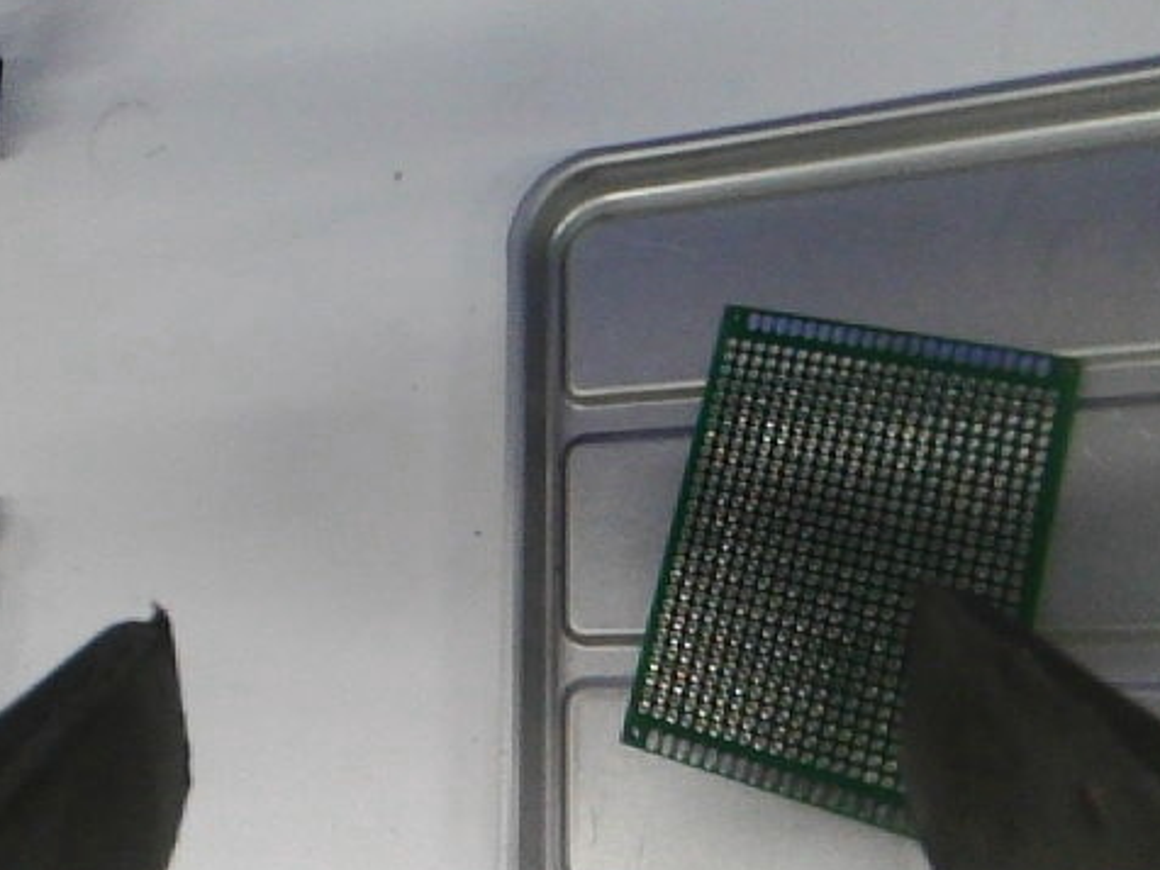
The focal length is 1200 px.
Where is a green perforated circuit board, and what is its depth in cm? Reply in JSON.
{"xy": [856, 564], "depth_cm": 20.3}
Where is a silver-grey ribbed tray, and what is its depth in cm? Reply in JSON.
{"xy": [551, 298], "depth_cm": 23.6}
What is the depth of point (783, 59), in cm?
23.7
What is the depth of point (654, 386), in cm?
22.5
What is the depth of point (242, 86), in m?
0.28
